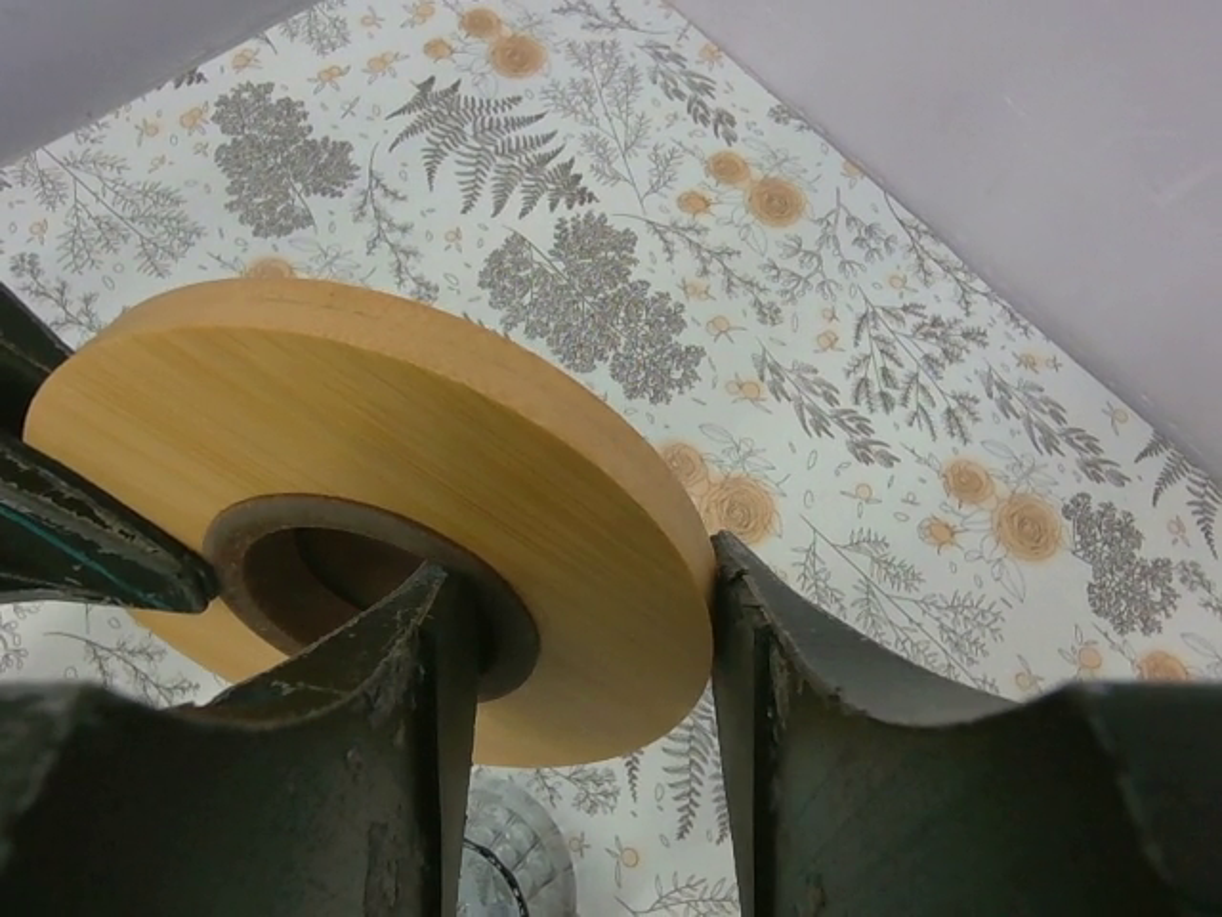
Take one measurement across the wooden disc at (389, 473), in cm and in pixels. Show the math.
Actual span ≈ 10.2 cm
Edges: (147, 301), (698, 693)
Span in the image = √((698 - 147)² + (693 - 301)²) = 676 px
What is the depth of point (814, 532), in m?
0.428
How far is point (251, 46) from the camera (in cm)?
52.5
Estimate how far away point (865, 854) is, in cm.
6.3
